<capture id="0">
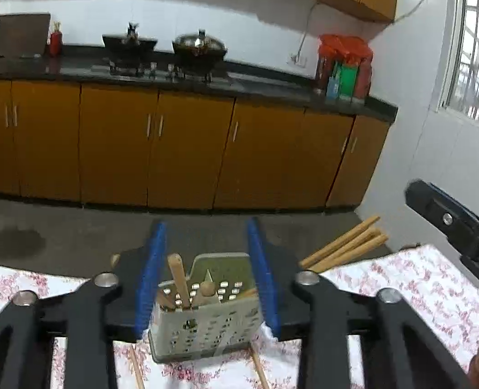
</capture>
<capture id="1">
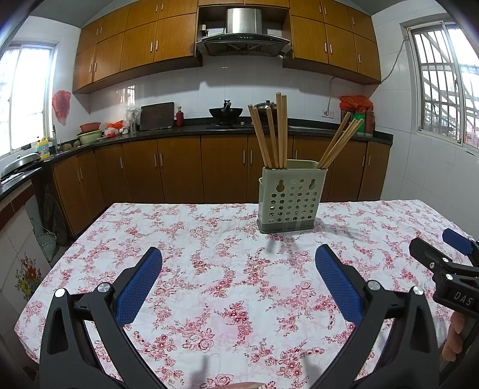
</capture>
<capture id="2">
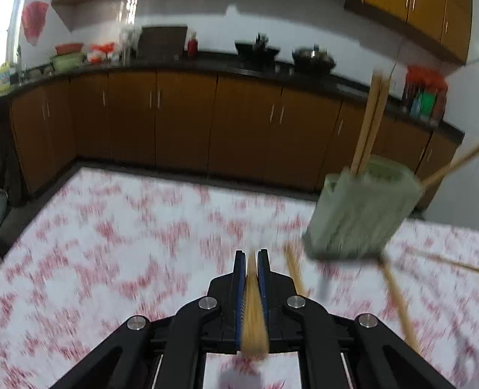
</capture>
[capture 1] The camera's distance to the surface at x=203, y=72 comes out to 1.65 m.
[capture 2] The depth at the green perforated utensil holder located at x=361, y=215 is 0.25 m.
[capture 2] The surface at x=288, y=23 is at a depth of 1.40 m.
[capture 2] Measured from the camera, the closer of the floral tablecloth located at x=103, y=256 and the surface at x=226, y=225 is the floral tablecloth located at x=103, y=256.
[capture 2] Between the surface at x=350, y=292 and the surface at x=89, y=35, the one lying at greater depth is the surface at x=89, y=35.
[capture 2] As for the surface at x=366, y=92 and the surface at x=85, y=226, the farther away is the surface at x=366, y=92.
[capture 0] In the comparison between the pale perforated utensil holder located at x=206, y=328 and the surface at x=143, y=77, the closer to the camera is the pale perforated utensil holder located at x=206, y=328.
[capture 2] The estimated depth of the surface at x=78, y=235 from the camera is 0.27 m.
